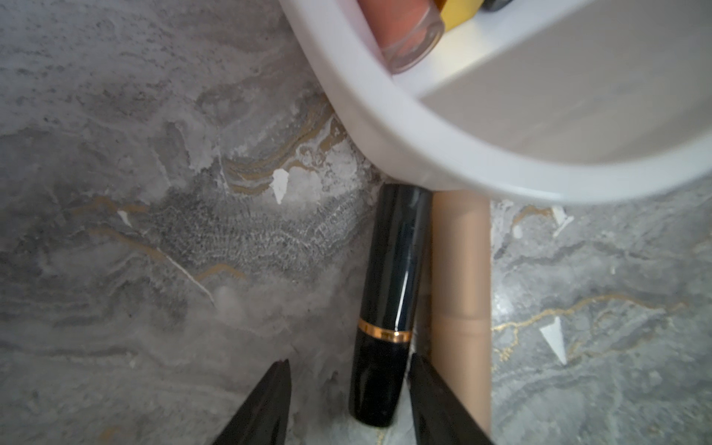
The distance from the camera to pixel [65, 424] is 9.5cm.
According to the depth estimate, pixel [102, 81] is 9.6cm from the camera.
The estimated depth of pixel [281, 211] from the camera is 10.0cm.
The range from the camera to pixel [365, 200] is 10.1cm.
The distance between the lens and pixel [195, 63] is 9.8cm.
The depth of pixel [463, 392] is 8.4cm.
